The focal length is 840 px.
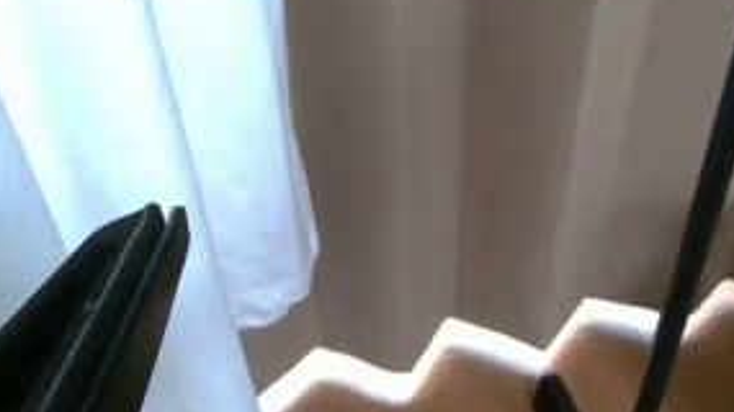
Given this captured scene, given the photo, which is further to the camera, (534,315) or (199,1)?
(534,315)

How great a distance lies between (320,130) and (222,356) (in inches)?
13.37

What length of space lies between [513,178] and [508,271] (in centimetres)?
14.3

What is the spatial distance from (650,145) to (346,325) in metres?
0.417

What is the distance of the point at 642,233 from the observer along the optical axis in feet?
3.465

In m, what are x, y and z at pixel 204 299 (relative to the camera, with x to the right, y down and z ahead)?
(-0.091, 0.054, 0.486)

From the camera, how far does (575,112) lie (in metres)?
0.836

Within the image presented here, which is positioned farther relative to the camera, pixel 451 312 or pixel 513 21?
pixel 451 312

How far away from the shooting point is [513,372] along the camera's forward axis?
3.573 ft

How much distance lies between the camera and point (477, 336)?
110.8cm

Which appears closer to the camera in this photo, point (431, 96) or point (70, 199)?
point (70, 199)

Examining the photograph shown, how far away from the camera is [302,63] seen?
755mm

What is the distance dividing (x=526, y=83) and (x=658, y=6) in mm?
168

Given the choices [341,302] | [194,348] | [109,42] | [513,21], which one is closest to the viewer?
[109,42]

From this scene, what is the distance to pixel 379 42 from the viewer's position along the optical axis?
2.413 ft

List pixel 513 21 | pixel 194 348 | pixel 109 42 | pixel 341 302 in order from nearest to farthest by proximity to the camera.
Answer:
1. pixel 109 42
2. pixel 194 348
3. pixel 513 21
4. pixel 341 302

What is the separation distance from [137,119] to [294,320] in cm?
62.3

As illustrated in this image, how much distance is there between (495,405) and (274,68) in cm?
62.0

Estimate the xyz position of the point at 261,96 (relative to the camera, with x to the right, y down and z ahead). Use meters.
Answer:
(-0.069, -0.074, 0.584)

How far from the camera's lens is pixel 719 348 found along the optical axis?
1122 mm

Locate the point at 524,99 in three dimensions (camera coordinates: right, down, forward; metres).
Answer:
(0.161, -0.108, 0.855)

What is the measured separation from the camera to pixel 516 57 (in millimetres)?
829

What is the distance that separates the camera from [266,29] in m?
0.567
